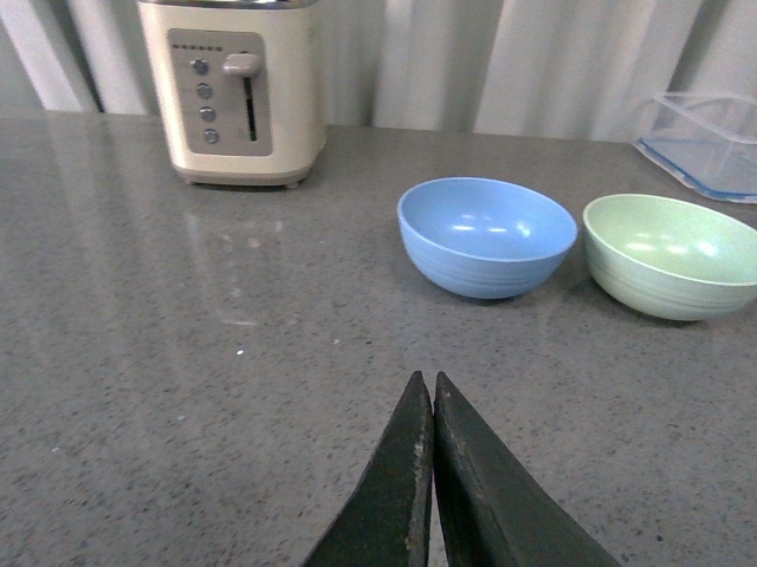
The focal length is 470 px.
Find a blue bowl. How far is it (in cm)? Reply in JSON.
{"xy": [487, 239], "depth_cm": 40.4}
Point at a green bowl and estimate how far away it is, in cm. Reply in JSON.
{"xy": [674, 259], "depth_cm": 38.9}
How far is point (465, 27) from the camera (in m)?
0.637
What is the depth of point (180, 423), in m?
0.255
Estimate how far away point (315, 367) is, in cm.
29.4
